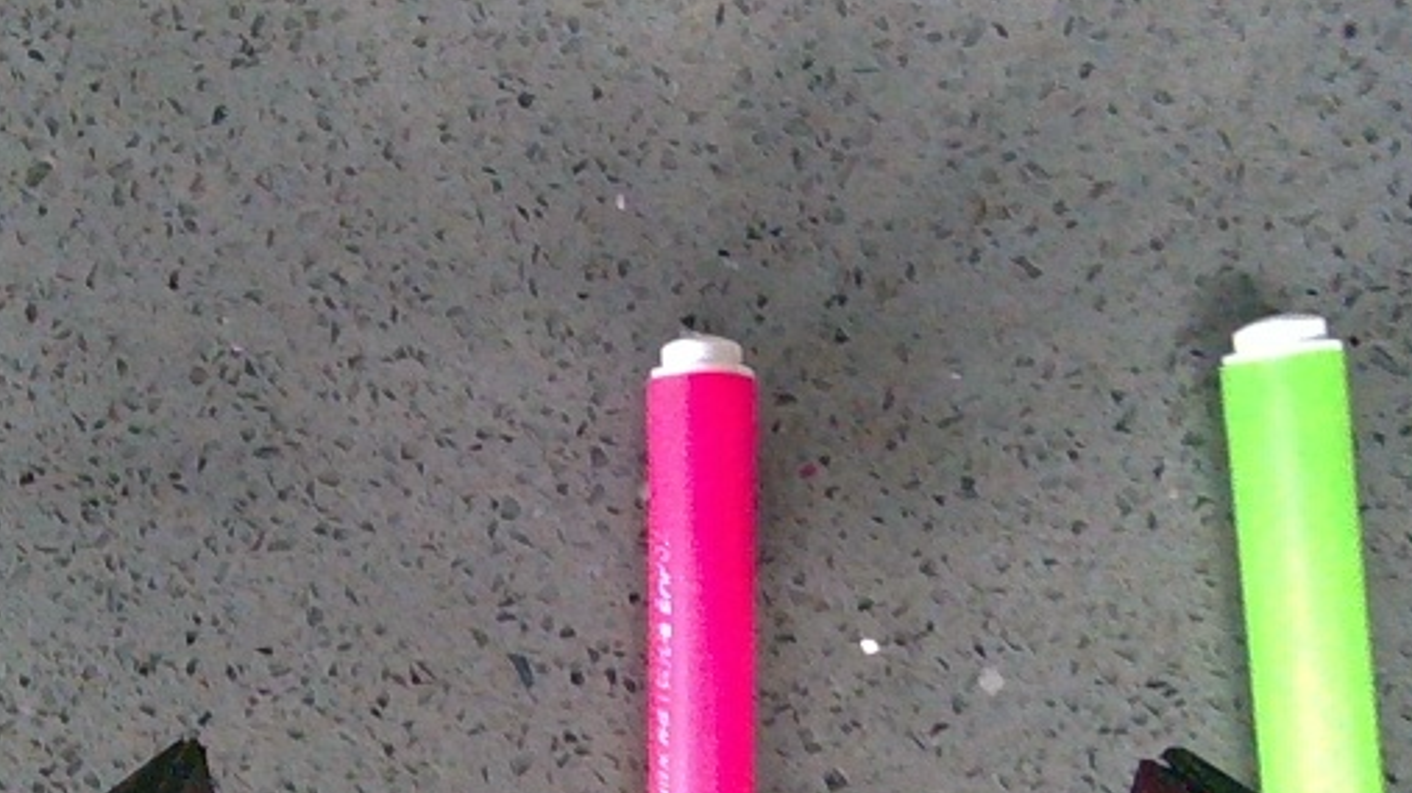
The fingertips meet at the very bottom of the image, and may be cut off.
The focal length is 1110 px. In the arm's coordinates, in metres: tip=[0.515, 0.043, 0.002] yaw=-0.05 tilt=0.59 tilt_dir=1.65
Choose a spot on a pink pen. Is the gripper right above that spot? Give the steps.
Pink pen: pixel (703, 390)
Where the gripper would land: (651, 711)
Offset right in the picture ≈ 0.007 m
Offset up in the picture ≈ 0.045 m
Picture right, in the arm's axes = (cos(yaw), sin(yaw)) = (cos(-0.05), sin(-0.05)) = (0.999, -0.050)
Picture up, in the arm's axes = (-sin(yaw), cos(yaw)) = (0.050, 0.999)
Move = offset right · picture right + offset up · picture up = 0.007 · (0.999, -0.050) + 0.045 · (0.050, 0.999) = (0.009, 0.045) m
Target = tip + move = (0.515, 0.043) + (0.009, 0.045) = (0.524, 0.088) m
Distance to move = √(0.009² + 0.045²) = 0.046 m
Lined up (within 0.02 m)? 0.046 ≥ 0.02, so no
